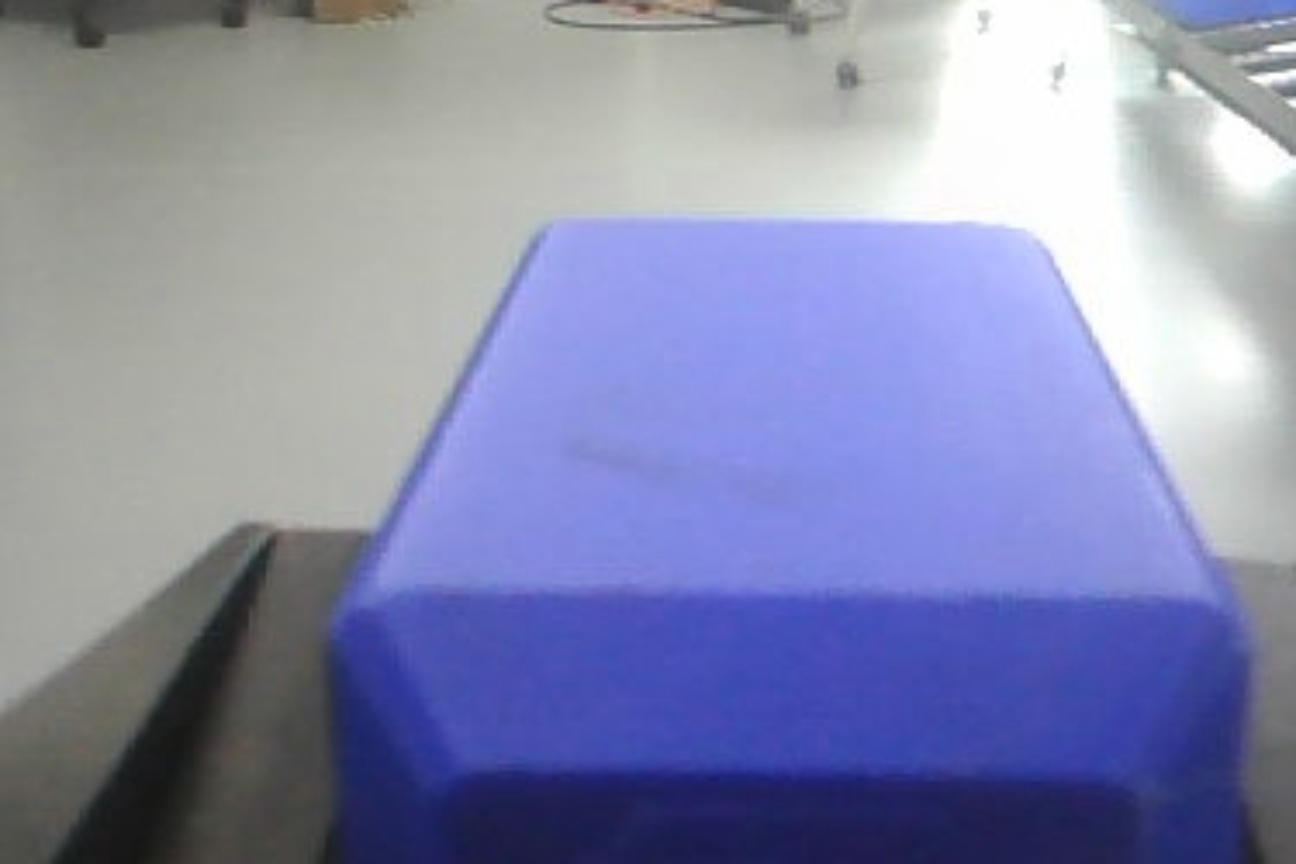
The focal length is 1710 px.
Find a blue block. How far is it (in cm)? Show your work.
Position in the image: (793, 651)
Edge pixels: (336, 708), (1242, 708)
Span in the image = 1242 - 336 = 906 px
Physical span ~ 4.1 cm
Depth = focal length * physical span / span in the image = 1710 * 4.1 / 906 = 7.7 cm
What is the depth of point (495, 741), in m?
0.07
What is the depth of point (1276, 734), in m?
0.09
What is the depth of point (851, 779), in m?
0.07
